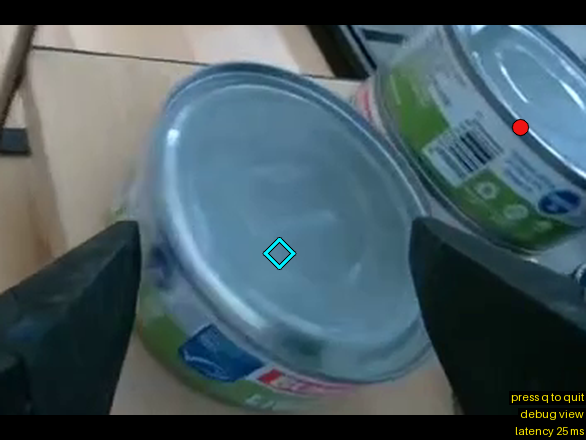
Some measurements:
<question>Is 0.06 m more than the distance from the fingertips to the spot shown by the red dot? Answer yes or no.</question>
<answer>no</answer>
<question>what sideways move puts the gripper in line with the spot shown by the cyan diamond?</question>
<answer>0.003 m to the right, more or less.</answer>
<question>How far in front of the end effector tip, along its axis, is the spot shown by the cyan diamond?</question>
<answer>Around 0.009 m to go.</answer>
